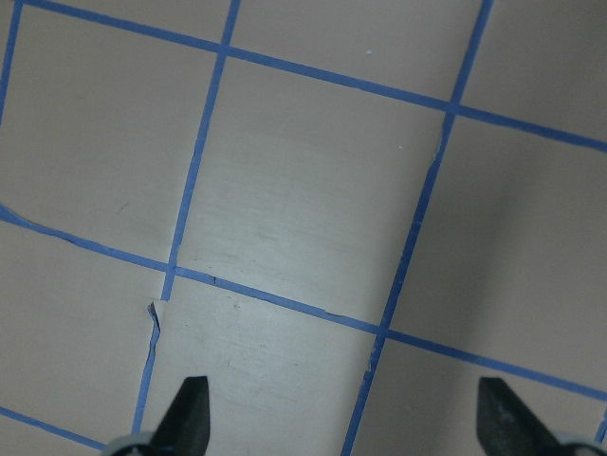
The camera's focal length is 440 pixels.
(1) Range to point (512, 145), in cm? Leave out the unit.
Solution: 42.9
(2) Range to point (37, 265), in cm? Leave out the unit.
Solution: 52.3
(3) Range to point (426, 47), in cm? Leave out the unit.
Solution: 42.9
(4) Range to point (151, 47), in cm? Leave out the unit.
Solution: 46.8
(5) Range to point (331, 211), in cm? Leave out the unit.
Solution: 46.3
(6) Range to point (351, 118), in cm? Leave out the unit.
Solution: 44.8
